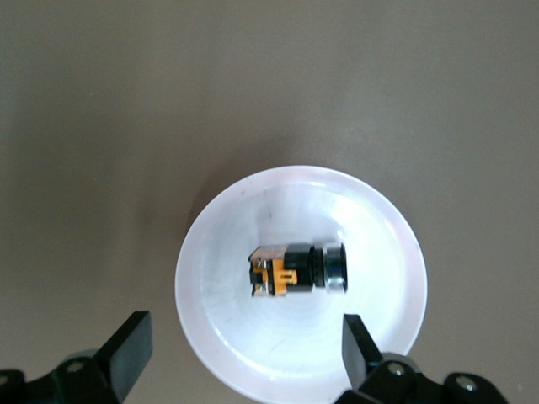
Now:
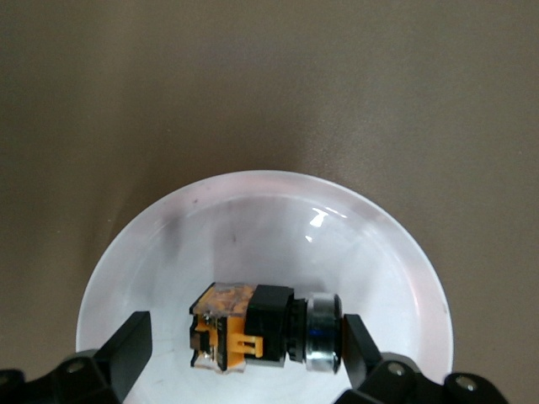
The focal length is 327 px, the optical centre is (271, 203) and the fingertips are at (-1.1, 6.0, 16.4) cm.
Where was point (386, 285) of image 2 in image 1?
[377, 234]
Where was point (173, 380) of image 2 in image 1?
[237, 318]
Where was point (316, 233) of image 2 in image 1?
[325, 205]
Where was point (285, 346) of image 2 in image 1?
[311, 276]
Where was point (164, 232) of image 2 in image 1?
[223, 216]
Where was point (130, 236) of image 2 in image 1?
[202, 220]
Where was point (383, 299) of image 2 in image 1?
[375, 243]
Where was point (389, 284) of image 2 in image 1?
[378, 233]
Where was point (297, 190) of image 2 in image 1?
[310, 177]
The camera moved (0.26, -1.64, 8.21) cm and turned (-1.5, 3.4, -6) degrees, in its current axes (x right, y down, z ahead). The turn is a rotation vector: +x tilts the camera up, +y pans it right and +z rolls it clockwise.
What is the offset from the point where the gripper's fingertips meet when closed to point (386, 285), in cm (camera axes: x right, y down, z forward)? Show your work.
In image 1: (377, 234)
Lens distortion: small
Corrected for the turn = (377, 234) rotated by (1.5, -3.4, 6) degrees = (352, 235)
Shift in y = 235 - 285 = -50 px
Pixels from centre = 235 - 203 = 32 px
Depth = (focal length · move down - pixels from centre · move ahead) / shift = (327 · (-1.64) - 32 · 8.21) / (-50) = (-536.28 - 262.72) / (-50) = -799 / (-50) = 16.0 cm
Right of the camera = (x - centre x) · depth / focal length = (386 - 271) · 16.0 / 327 = 5.6 cm
Down from the camera = (y - centre y) · depth / focal length = (285 - 203) · 16.0 / 327 = 4.0 cm
From the fingertips = (right, down, depth) - fingertips = (5.6, 4.0, 16.0) - (-1.1, 6.0, 16.4) = (6.7, -2.0, -0.4) cm
Between the fingers? no
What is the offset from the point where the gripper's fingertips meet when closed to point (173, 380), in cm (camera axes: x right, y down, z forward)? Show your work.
In image 1: (237, 318)
Lens distortion: small
Corrected for the turn = (237, 318) rotated by (1.5, -3.4, 6) degrees = (206, 304)
Shift in y = 304 - 380 = -76 px
Pixels from centre = 304 - 203 = 101 px
Depth = (focal length · move down - pixels from centre · move ahead) / shift = (327 · (-1.64) - 101 · 8.21) / (-76) = (-536.28 - 829.21) / (-76) = -1365.49 / (-76) = 18.0 cm
Right of the camera ≈ -5.5 cm
Down from the camera ≈ 9.9 cm
From the fingertips = (right, down, depth) - fingertips = (-5.5, 9.9, 18.0) - (-1.1, 6.0, 16.4) = (-4.4, 3.9, 1.6) cm
Between the fingers? no
